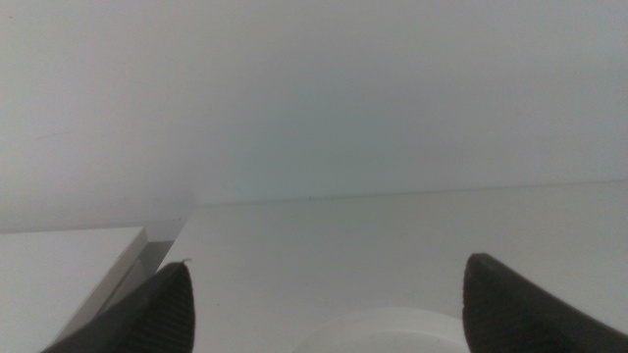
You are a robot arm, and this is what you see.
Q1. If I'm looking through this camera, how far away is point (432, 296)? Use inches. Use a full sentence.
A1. Along the camera's viewing axis, point (432, 296) is 17.0 inches out.

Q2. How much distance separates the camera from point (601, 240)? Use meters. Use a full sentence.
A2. From the viewpoint of this photo, point (601, 240) is 0.500 meters away.

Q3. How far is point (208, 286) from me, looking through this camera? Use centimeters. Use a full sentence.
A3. The estimated depth of point (208, 286) from the camera is 48.0 centimeters.

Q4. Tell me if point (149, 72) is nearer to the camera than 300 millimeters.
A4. No.

